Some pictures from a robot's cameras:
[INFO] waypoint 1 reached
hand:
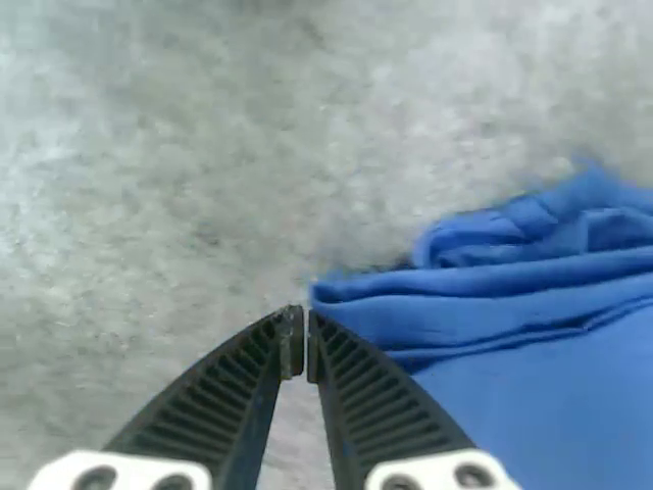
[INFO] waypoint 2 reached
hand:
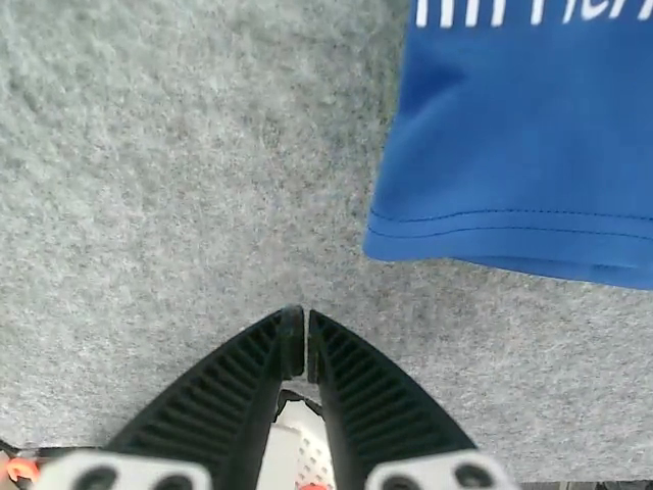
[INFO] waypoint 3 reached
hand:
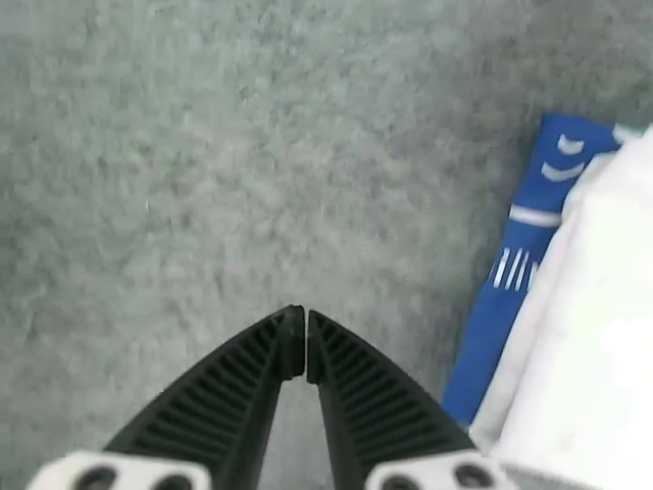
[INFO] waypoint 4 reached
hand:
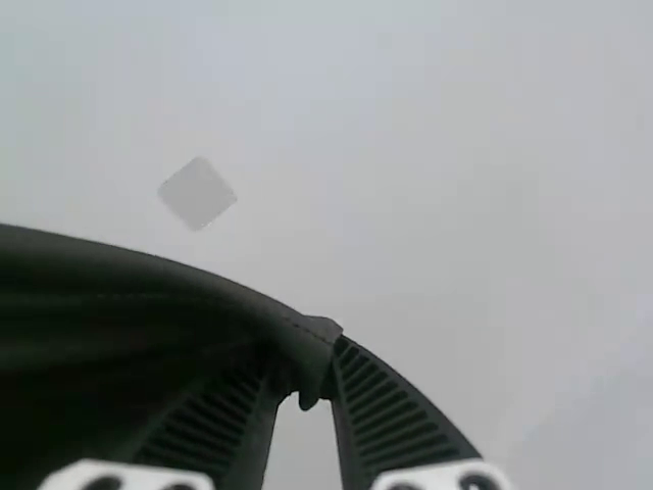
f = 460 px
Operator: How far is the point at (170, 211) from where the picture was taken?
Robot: About 43.3 cm
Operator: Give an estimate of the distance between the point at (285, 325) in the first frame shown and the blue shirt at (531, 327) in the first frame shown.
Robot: About 7.6 cm
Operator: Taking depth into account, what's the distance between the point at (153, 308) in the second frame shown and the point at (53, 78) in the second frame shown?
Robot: About 11.1 cm
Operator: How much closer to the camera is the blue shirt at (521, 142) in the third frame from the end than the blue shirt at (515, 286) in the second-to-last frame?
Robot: 9.0 cm
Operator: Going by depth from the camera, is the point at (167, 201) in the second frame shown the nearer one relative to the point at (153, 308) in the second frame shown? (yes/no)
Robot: Yes
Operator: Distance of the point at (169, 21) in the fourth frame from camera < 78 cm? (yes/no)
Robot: Yes
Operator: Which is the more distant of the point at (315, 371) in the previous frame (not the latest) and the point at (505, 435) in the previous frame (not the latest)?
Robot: The point at (505, 435) in the previous frame (not the latest)
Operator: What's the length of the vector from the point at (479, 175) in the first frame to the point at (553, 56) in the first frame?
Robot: About 3.4 cm
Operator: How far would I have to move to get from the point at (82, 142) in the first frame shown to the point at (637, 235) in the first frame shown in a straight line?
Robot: About 15.7 cm
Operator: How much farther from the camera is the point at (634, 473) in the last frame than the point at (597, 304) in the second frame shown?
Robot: 21.5 cm
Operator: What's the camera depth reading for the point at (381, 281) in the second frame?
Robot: About 21.2 cm
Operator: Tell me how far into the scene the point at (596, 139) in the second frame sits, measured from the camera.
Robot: About 13.6 cm
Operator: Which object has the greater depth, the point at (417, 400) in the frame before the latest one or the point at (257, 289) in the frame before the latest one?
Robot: The point at (257, 289) in the frame before the latest one
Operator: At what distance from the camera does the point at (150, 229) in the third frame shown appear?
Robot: About 24.6 cm
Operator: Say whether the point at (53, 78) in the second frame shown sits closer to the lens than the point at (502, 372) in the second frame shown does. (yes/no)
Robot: Yes
